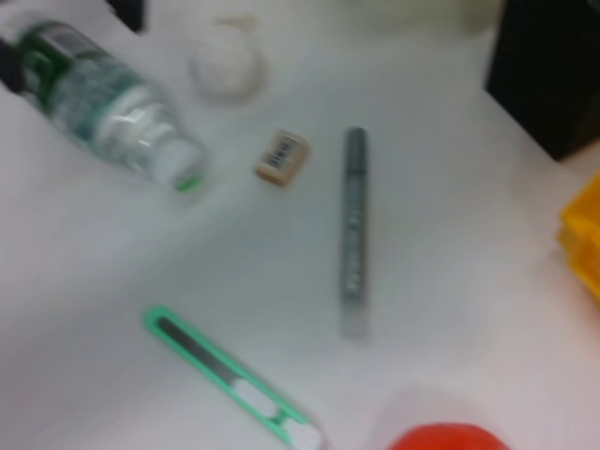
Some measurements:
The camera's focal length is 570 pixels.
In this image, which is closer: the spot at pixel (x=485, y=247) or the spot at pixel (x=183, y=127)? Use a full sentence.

Of the spot at pixel (x=485, y=247) and the spot at pixel (x=183, y=127), the one in front from the camera's view is the spot at pixel (x=485, y=247).

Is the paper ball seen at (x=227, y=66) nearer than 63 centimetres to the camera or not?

yes

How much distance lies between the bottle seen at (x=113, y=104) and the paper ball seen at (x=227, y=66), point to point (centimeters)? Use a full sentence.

The bottle seen at (x=113, y=104) and the paper ball seen at (x=227, y=66) are 8.6 centimetres apart.

